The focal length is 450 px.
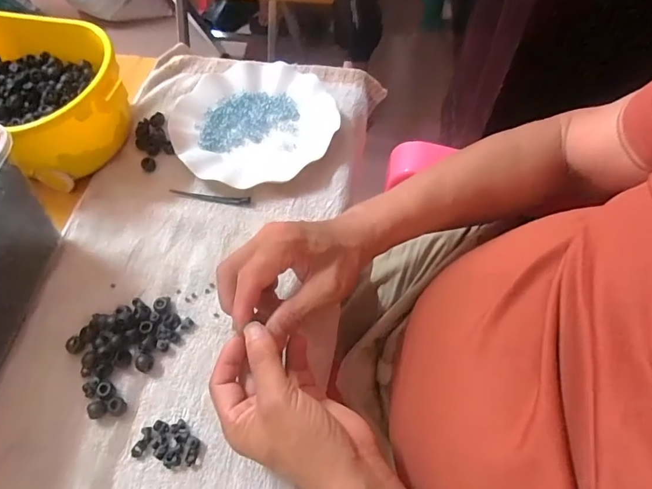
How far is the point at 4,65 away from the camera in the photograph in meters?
0.51

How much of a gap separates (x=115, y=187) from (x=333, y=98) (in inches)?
10.94

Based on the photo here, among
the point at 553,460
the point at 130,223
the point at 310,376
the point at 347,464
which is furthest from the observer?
the point at 130,223

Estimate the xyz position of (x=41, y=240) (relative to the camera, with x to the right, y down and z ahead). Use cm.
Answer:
(-26.8, -0.4, 40.7)

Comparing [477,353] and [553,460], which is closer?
[553,460]

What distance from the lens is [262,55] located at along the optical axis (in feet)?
4.53

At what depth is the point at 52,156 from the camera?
1.425 ft

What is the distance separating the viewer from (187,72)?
581 mm

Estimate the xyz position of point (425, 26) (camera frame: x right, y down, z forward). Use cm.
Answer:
(31.3, -68.9, 144.4)

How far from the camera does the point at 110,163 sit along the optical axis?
496mm

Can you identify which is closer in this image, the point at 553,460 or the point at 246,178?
the point at 553,460

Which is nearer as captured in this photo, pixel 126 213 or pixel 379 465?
pixel 379 465

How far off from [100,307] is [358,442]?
0.27 metres

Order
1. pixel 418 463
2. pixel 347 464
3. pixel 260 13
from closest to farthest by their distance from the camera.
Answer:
1. pixel 347 464
2. pixel 418 463
3. pixel 260 13

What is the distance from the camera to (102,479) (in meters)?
0.34

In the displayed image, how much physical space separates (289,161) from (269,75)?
0.14 metres

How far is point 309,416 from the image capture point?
292 mm

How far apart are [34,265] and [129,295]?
9.0 centimetres

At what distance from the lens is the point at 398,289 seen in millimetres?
483

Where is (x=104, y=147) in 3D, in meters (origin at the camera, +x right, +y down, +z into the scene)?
(-0.239, -0.104, 0.470)

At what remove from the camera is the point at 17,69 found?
493 mm

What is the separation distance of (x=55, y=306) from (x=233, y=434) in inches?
9.03

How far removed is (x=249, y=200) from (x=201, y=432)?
8.99 inches
